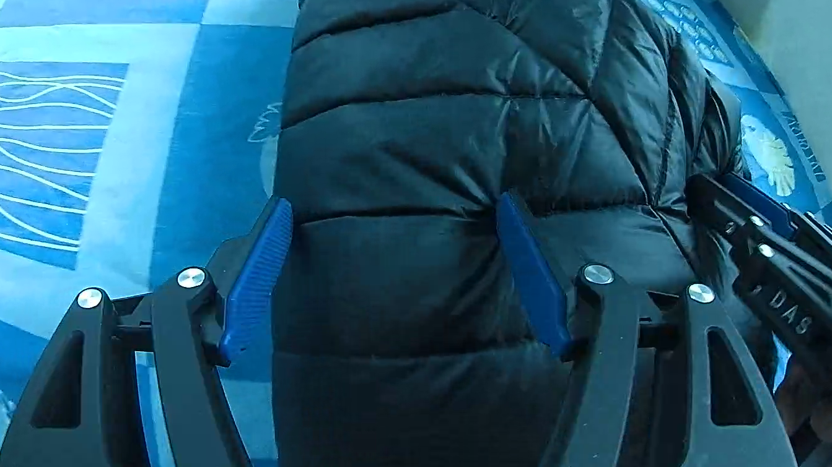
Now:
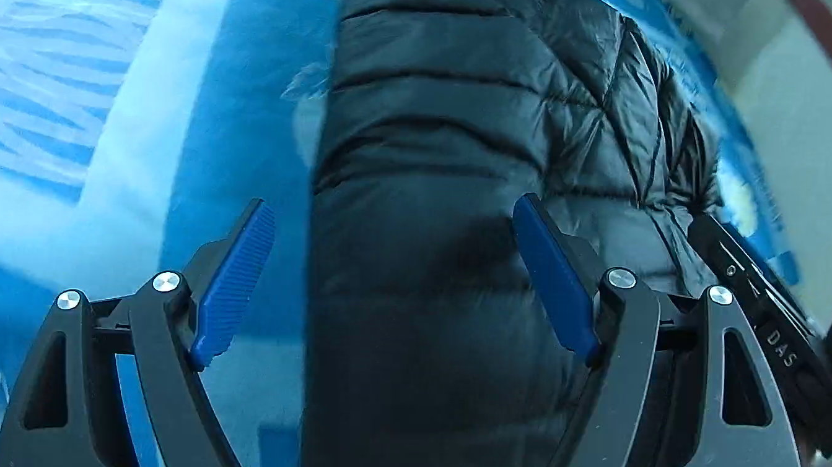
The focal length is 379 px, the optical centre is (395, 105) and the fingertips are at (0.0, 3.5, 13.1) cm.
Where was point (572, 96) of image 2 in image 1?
[547, 87]
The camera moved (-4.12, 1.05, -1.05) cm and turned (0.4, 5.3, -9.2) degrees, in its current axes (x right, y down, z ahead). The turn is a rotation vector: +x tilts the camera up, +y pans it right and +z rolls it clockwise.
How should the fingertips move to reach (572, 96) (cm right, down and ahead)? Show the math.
Match in image 1: (547, 87)
Lens distortion: too large to triangulate
Estimated depth: about 15.8 cm
Right of the camera: about 8.0 cm
Down from the camera: about -0.4 cm
Offset = (right, down, depth) - fingertips = (8.0, -0.4, 15.8) - (0.0, 3.5, 13.1) = (8.0, -3.9, 2.7) cm
If I closed now, would that point be between the fingertips? no
